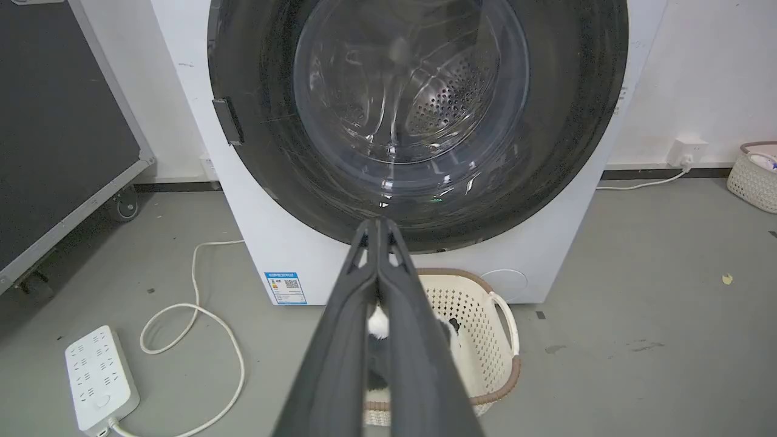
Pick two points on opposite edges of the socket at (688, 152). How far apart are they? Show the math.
Physical size ≈ 11.9 cm
Endpoints: (669, 152), (705, 152)
Size in pixels = 705 − 669 = 36 px
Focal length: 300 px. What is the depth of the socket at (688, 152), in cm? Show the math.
Depth = focal length × physical size / size in pixels = 300 × 11.9 / 36 = 99.2 cm
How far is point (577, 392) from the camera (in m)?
0.534
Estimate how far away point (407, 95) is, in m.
0.426
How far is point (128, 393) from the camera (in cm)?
52.7
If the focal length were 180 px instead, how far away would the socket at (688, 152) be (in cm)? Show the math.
Depth = focal length × physical size / size in pixels = 180 × 11.9 / 36 = 59.5 cm
